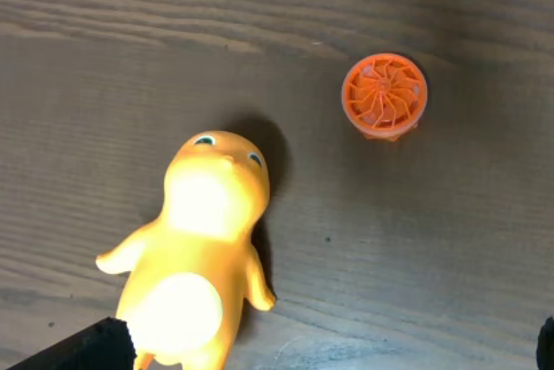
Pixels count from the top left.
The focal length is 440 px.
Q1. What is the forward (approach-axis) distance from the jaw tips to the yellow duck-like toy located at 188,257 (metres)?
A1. About 0.119 m, forward only.

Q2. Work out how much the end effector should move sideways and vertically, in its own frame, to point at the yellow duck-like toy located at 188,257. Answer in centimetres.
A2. It's 7.4 cm left and 5.9 cm down in the gripper's frame.

